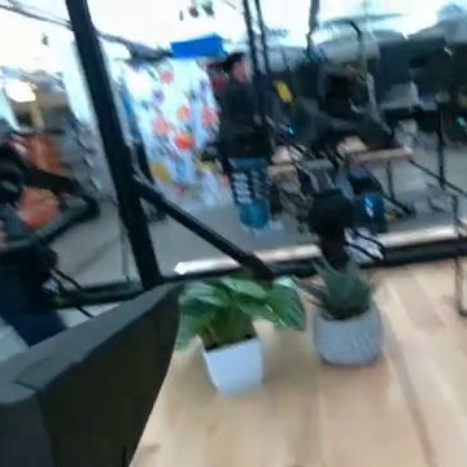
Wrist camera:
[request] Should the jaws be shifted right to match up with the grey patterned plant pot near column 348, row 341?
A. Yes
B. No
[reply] A.
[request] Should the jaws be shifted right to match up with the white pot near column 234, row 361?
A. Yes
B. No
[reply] B.
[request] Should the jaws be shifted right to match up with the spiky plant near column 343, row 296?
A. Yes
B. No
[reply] A.
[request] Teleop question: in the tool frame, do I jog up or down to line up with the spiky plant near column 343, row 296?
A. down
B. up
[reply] A.
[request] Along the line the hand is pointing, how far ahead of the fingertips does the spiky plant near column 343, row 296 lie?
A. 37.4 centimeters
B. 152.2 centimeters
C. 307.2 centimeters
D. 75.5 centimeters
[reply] A.
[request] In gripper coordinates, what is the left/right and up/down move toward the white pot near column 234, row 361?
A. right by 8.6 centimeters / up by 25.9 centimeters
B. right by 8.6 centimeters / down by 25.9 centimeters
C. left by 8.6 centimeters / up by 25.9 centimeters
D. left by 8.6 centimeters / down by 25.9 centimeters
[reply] D.
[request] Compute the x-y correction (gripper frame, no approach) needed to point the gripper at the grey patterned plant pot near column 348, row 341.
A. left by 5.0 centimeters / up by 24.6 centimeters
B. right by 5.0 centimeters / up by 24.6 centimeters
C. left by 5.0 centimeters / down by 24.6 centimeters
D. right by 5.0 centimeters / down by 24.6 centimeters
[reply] D.
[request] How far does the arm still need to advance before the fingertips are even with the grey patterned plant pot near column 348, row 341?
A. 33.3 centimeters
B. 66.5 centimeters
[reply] A.
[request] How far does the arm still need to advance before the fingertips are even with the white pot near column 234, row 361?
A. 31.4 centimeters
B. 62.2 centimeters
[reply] A.
